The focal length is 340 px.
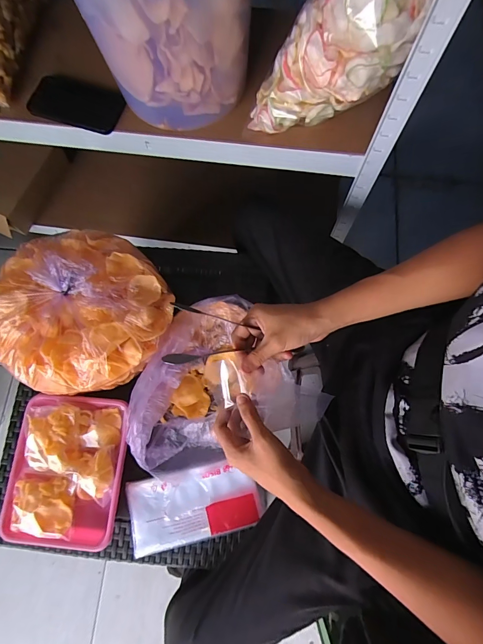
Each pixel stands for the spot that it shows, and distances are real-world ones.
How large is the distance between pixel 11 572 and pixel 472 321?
1.235 m

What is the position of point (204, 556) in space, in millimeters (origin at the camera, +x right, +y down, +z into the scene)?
(-58, 371, 535)

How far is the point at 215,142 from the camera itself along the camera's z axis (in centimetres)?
55.8

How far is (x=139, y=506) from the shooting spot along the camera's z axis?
0.548 meters

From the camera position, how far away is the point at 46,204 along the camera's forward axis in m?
0.931

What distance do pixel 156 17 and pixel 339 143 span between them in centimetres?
50.2

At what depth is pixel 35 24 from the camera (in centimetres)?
60.8

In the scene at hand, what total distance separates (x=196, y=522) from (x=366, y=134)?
83.6cm

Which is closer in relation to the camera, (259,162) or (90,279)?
(90,279)

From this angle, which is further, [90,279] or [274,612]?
[90,279]

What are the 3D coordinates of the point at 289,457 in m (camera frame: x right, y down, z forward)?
(0.054, 0.152, 0.380)

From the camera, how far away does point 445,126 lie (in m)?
1.206

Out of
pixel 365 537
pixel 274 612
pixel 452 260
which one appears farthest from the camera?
pixel 274 612

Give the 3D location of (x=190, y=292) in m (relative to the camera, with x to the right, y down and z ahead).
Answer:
(-0.100, -0.058, 0.660)

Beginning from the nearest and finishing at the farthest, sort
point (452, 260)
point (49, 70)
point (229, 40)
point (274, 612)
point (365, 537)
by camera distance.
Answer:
point (365, 537), point (452, 260), point (274, 612), point (229, 40), point (49, 70)

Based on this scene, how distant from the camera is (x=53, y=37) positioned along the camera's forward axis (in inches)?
23.84

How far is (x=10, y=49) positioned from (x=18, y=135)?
0.134 metres

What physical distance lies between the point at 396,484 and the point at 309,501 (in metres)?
0.108

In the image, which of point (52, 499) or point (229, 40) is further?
point (52, 499)

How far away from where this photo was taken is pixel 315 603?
417mm

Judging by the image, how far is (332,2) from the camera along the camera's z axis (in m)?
0.367

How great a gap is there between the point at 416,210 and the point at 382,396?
1.052m

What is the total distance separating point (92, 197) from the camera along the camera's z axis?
0.932m
